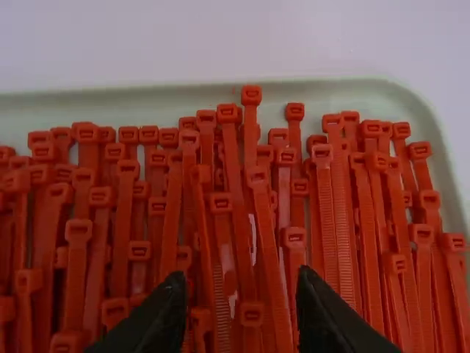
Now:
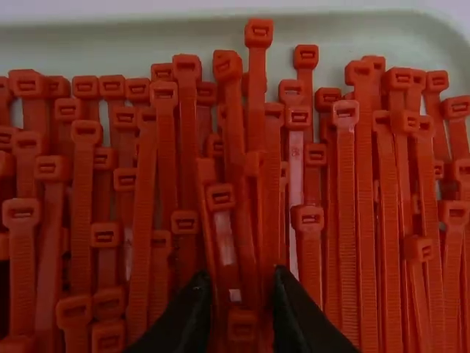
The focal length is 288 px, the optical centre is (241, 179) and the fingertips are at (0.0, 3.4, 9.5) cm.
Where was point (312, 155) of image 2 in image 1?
[297, 187]
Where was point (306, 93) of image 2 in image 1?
[294, 139]
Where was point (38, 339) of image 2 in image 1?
[85, 333]
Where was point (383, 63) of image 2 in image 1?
[357, 117]
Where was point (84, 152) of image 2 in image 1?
[125, 185]
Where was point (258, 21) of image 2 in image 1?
[250, 87]
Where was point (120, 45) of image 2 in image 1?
[156, 103]
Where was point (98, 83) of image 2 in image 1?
[138, 132]
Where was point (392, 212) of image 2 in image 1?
[370, 233]
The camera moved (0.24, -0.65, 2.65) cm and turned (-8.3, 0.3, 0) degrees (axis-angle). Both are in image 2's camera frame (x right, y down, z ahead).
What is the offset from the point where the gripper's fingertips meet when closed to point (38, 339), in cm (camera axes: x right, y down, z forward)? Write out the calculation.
Match in image 1: (85, 333)
Lens distortion: small
With the camera's turn undone = (85, 333) rotated by (8.3, -0.3, 0) degrees = (93, 283)
Disparity in y = 283 - 339 = -56 px
Pixels from centre = 283 - 179 = 104 px
Depth = (focal length · move down - pixels from centre · move ahead) / disparity = (288 · (-0.65) - 104 · 2.65) / (-56) = (-187.2 - 275.6) / (-56) = -462.8 / (-56) = 8.3 cm
Right of the camera = (x - centre x) · depth / focal length = (38 - 241) · 8.3 / 288 = -5.9 cm
Down from the camera = (y - centre y) · depth / focal length = (339 - 179) · 8.3 / 288 = 4.6 cm
From the fingertips = (right, down, depth) - fingertips = (-5.9, 4.6, 8.3) - (0.0, 3.4, 9.5) = (-5.9, 1.2, -1.2) cm
If I closed now, would that point be between the fingertips? no
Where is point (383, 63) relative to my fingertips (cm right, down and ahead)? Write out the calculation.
Match in image 1: (357, 117)
Lens distortion: small
With the camera's turn undone = (357, 117) rotated by (8.3, -0.3, 0) degrees = (360, 72)
Disparity in x = 360 - 383 = -23 px
Pixels from centre = 360 - 241 = 119 px
Depth = (focal length · move right - pixels from centre · move ahead) / disparity = (288 · 0.24 - 119 · 2.65) / (-23) = (69.12 - 315.35) / (-23) = -246.23 / (-23) = 10.7 cm
Right of the camera ≈ 5.4 cm
Down from the camera ≈ -4.4 cm
From the fingertips = (right, down, depth) - fingertips = (5.4, -4.4, 10.7) - (0.0, 3.4, 9.5) = (5.4, -7.8, 1.2) cm
If I closed now, would that point be between the fingertips? no
